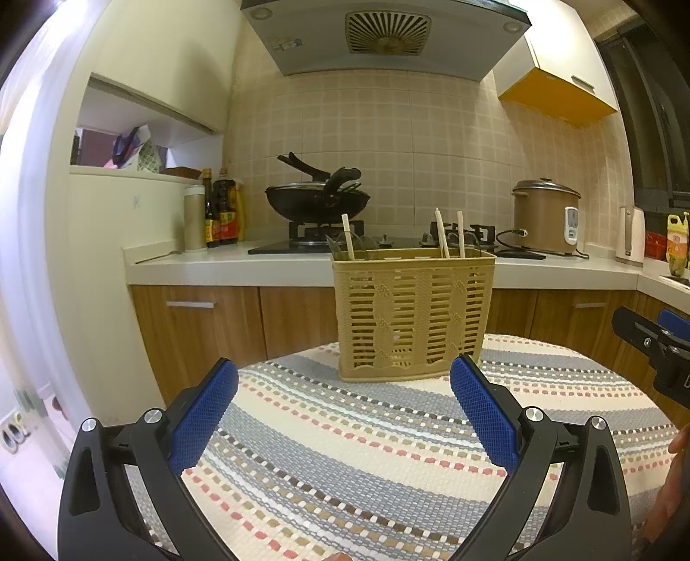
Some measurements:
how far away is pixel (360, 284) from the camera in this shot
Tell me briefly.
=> Pixel (360, 284) sits about 10.7 inches away.
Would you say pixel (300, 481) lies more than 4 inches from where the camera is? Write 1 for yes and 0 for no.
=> 1
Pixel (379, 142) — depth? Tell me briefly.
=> Its depth is about 37.3 inches.
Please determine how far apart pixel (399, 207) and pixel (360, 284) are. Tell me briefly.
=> My estimate is 32.4 inches.
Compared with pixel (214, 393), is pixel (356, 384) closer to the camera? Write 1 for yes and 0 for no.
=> 0
